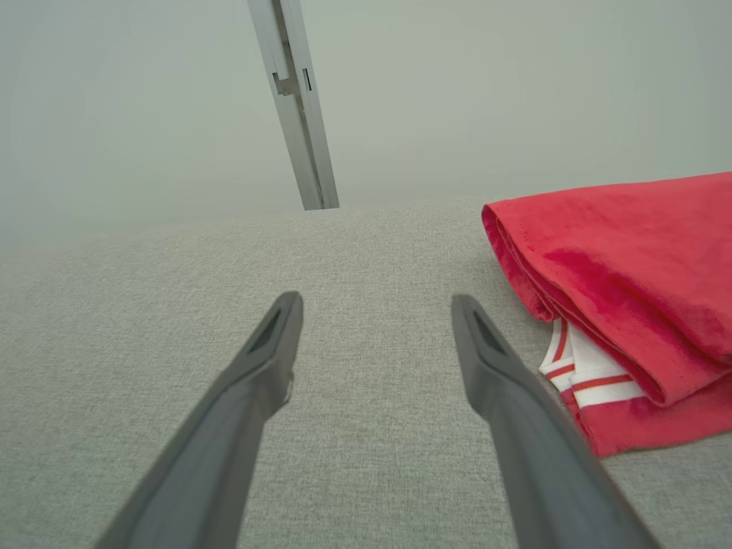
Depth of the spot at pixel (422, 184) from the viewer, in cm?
Depth: 73.8 cm.
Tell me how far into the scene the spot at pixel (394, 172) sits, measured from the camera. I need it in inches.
28.8 in, roughly.
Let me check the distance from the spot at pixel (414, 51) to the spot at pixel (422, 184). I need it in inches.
Roughly 9.1 in in a straight line.
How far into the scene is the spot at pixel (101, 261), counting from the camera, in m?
About 0.416 m.
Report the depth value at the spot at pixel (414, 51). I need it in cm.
That's 61.9 cm.
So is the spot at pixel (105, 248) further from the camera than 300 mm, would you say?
Yes
